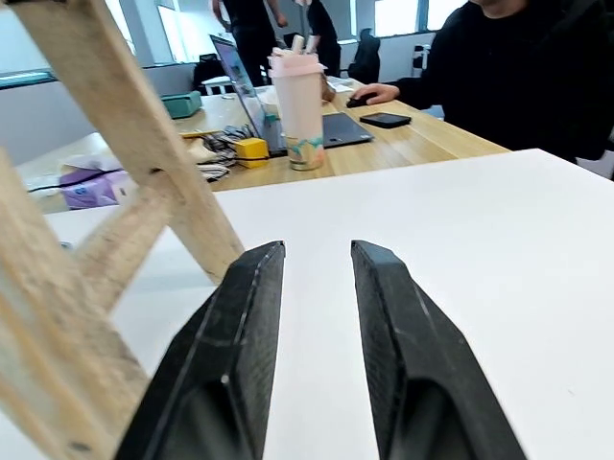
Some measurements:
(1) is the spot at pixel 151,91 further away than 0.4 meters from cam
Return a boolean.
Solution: False
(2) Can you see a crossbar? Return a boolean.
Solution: True
